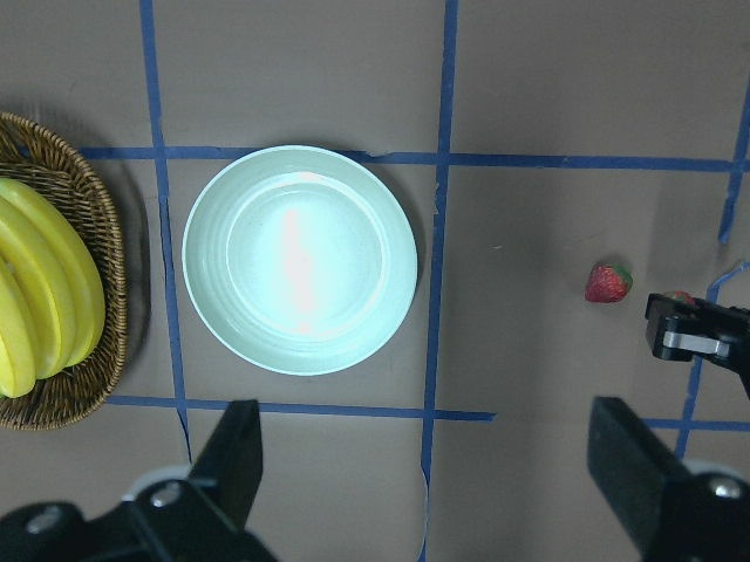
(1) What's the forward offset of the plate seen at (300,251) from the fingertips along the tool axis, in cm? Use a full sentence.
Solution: The forward distance from the fingertips along the gripper's axis to the plate seen at (300,251) is 31.7 cm.
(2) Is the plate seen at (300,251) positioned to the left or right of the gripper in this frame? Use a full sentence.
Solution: For alignment with the plate seen at (300,251), the direction of travel is left.
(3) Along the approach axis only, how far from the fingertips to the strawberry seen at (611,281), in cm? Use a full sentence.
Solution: The forward distance from the fingertips along the gripper's axis to the strawberry seen at (611,281) is 29.0 cm.
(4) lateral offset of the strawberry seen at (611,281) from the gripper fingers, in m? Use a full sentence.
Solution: The side offset from the fingertips to the strawberry seen at (611,281) works out to 0.165 m to the right.
